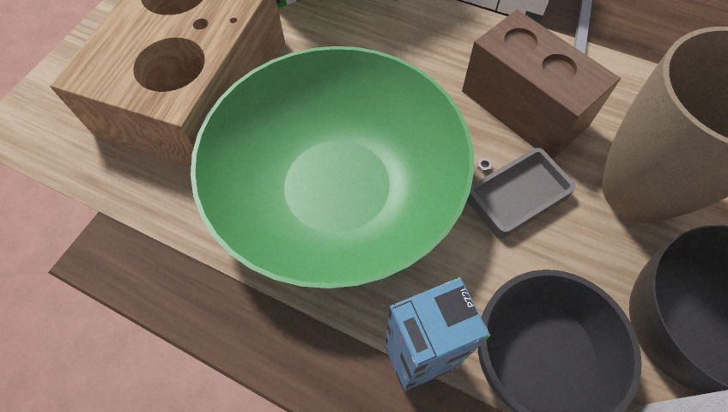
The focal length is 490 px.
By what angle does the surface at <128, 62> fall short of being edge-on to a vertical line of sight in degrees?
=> 90
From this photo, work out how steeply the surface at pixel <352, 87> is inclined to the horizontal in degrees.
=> 48
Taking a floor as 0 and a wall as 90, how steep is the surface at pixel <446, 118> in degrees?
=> 62
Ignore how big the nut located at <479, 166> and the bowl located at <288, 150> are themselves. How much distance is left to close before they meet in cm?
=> 4
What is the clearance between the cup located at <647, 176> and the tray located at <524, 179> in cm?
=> 2
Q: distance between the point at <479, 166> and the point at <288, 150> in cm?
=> 15
